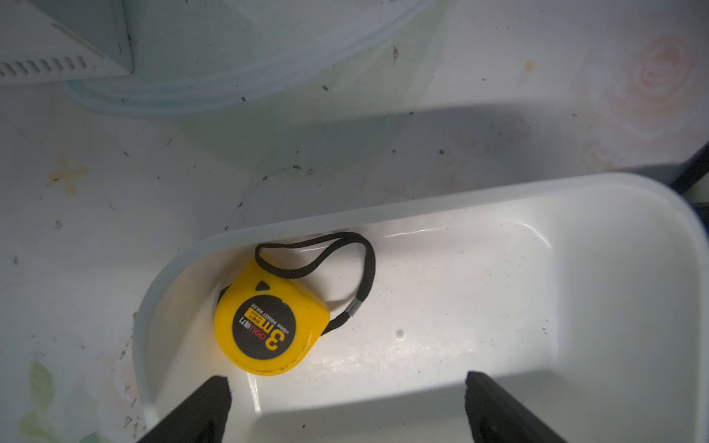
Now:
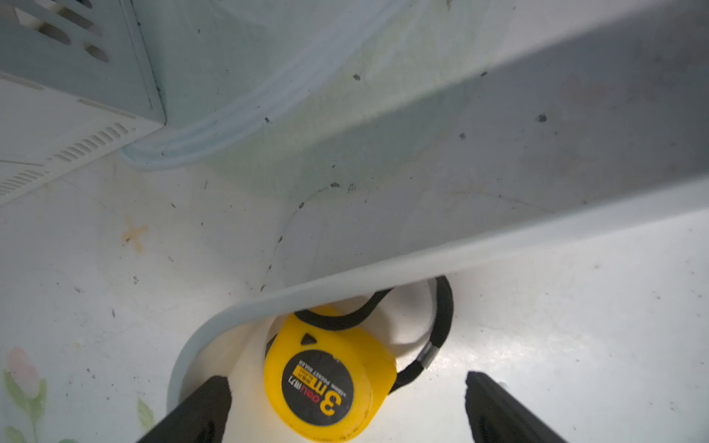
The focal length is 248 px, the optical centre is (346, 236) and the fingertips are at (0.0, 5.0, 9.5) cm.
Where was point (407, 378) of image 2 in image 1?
[337, 324]
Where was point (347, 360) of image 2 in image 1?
[293, 304]
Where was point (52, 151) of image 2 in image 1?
out of view
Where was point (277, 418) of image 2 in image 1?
[223, 355]
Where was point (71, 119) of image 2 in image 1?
[34, 38]
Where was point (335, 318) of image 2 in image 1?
[287, 270]
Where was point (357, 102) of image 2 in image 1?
[323, 107]
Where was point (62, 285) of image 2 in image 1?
out of view
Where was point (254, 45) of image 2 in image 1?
[241, 34]
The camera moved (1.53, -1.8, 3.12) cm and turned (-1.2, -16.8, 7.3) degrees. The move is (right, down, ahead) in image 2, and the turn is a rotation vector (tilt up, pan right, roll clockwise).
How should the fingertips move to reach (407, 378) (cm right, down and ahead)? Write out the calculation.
Same point in image 1: (337, 324)
Lens distortion: small
With the camera's turn undone = (337, 324) rotated by (1.2, 16.8, -7.3) degrees = (422, 317)
Disparity in y = 317 - 378 = -61 px
Pixels from centre = 317 - 236 = 81 px
Depth = (focal length * move down - pixels from centre * move ahead) / disparity = (248 * (-1.8) - 81 * 3.12) / (-61) = (-446.4 - 252.72) / (-61) = -699.12 / (-61) = 11.5 cm
Right of the camera: about 2.8 cm
Down from the camera: about 6.1 cm
Offset = (right, down, depth) - fingertips = (2.8, 6.1, 11.5) - (0.0, 5.0, 9.5) = (2.8, 1.1, 2.0) cm
Between the fingers? no
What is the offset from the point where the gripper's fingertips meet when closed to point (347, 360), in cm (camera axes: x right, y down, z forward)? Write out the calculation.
Same point in image 1: (293, 304)
Lens distortion: small
With the camera's turn undone = (293, 304) rotated by (1.2, 16.8, -7.3) degrees = (375, 299)
Disparity in y = 299 - 360 = -61 px
Pixels from centre = 299 - 236 = 63 px
Depth = (focal length * move down - pixels from centre * move ahead) / disparity = (248 * (-1.8) - 63 * 3.12) / (-61) = (-446.4 - 196.56) / (-61) = -642.96 / (-61) = 10.5 cm
Right of the camera: about 0.0 cm
Down from the camera: about 4.9 cm
Offset = (right, down, depth) - fingertips = (0.0, 4.9, 10.5) - (0.0, 5.0, 9.5) = (0.0, -0.1, 1.0) cm
Between the fingers? maybe
